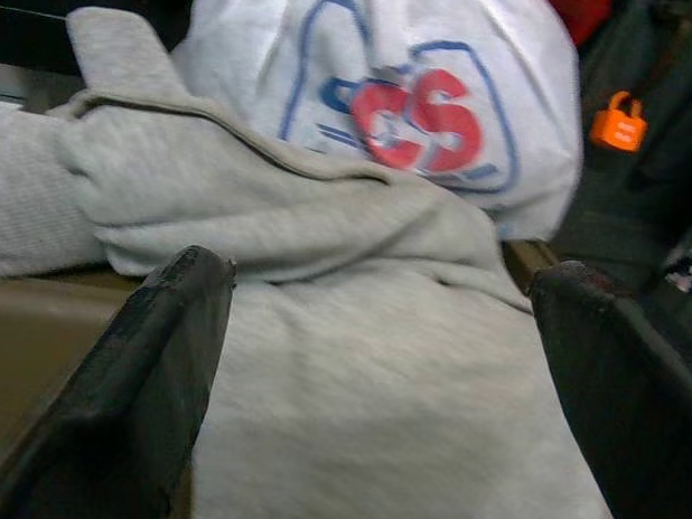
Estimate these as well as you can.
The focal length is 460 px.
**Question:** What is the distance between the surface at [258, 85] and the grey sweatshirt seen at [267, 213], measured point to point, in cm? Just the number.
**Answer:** 11.1

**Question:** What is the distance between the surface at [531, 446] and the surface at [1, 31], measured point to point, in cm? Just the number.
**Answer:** 34.0

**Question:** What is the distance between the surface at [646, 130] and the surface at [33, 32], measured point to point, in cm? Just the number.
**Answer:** 80.1

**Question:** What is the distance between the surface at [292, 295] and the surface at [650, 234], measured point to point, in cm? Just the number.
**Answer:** 89.0

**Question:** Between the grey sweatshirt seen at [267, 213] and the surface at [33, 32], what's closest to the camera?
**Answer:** grey sweatshirt seen at [267, 213]

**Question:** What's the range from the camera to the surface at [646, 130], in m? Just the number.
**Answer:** 0.710

